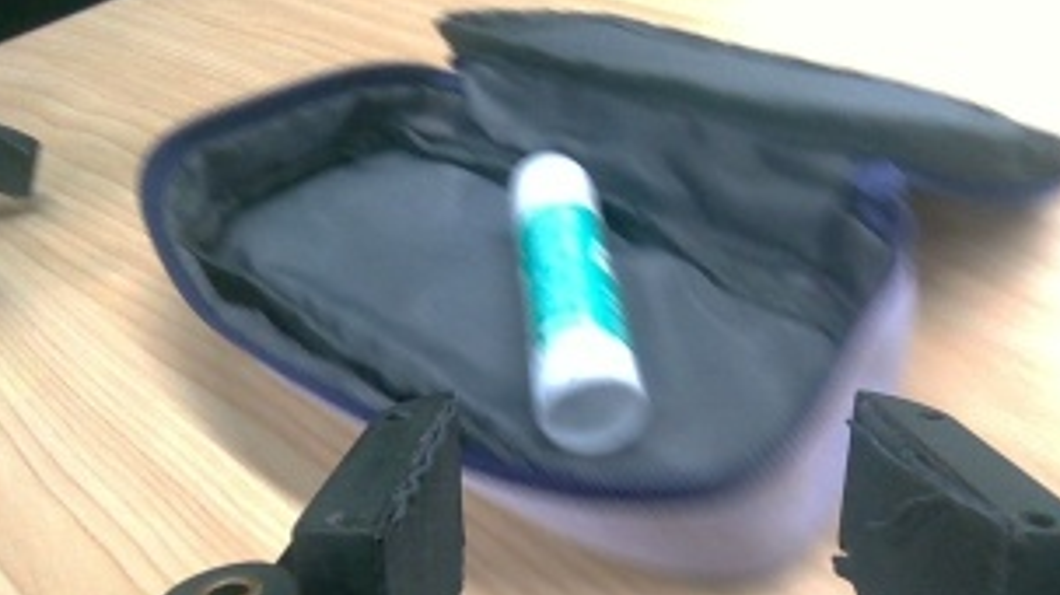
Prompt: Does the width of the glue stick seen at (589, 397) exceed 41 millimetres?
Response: No

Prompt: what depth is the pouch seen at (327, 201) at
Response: 262 millimetres

